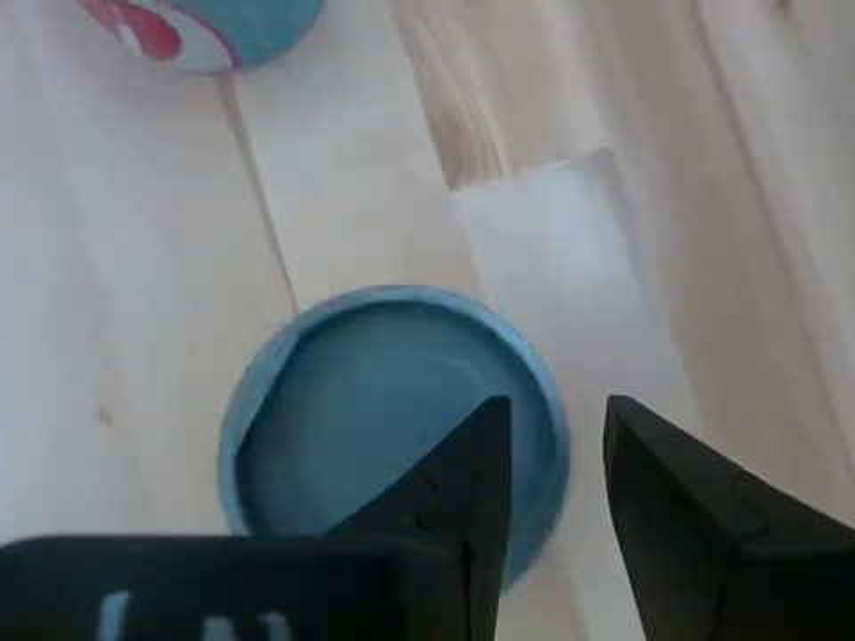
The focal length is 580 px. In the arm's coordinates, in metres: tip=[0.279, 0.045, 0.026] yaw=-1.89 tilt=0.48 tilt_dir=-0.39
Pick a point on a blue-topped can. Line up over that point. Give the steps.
Blue-topped can: pixel (207, 36)
Spot straight below the gripper: (556, 422)
Gap right in the image ≈ -0.078 m
Gap up in the image ≈ 0.085 m
Image right, in the arm's axes = (cos(yaw), sin(yaw)) = (cos(-1.89), sin(-1.89)) = (-0.314, -0.949)
Image up, in the arm's axes = (-sin(yaw), cos(yaw)) = (0.949, -0.314)
Move = gap right × image right + gap up × image up = -0.078 × (-0.314, -0.949) + 0.085 × (0.949, -0.314) = (0.105, 0.047) m
Goal = tip + move = (0.279, 0.045) + (0.105, 0.047) = (0.384, 0.092) m
Length of the move = √(0.105² + 0.047²) = 0.115 m
Lined up before moving (within 0.02 m)? 0.115 ≥ 0.02, so no
